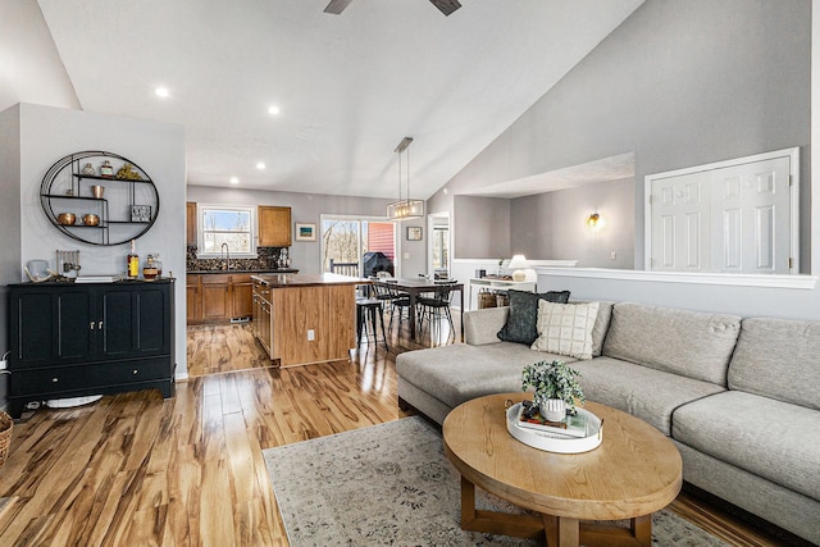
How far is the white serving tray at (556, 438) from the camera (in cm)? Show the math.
Edges: (506, 425), (602, 433)
Actual span ~ 38.1 cm
Span in pixels = sqrt((602 - 506)**2 + (433 - 425)**2) = 96 px
Focal length ~ 410 px
Distance = focal length * actual span / span in pixels = 410 * 38.1 / 96 = 162.7 cm
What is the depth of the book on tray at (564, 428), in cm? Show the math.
Edges: (517, 417), (588, 426)
Actual span ~ 29.8 cm
Span in pixels = sqrt((588 - 517)**2 + (426 - 417)**2) = 72 px
Distance = focal length * actual span / span in pixels = 410 * 29.8 / 72 = 169.7 cm
